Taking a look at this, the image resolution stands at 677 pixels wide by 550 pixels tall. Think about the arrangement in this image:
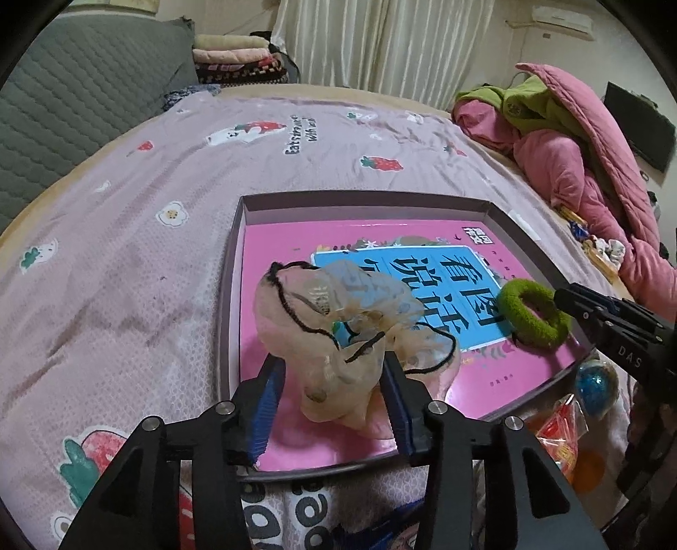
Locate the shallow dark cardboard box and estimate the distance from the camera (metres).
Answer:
(363, 198), 0.256 metres

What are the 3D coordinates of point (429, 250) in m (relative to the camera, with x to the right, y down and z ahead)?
(0.092, -0.039, 0.239)

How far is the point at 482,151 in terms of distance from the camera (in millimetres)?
524

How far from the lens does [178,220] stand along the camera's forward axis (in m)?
0.222

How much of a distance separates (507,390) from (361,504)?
12.0 cm

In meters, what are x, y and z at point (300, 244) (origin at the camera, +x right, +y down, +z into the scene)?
(-0.029, -0.040, 0.225)

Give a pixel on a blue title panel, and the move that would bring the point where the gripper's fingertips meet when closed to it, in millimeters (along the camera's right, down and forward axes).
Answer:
(381, 258), offset (40, -62, 91)

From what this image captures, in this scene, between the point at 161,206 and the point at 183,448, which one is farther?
the point at 161,206

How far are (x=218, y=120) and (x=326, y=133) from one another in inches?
10.40

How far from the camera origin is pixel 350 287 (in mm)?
125

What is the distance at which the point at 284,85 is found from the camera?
3.557 ft

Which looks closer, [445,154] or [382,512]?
[382,512]

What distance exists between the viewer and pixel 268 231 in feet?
0.767

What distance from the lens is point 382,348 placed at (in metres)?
0.100

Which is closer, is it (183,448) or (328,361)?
(183,448)

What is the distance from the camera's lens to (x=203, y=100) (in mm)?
608

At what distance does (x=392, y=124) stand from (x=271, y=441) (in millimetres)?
702

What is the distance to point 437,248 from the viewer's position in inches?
9.58

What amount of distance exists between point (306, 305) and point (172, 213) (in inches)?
8.46
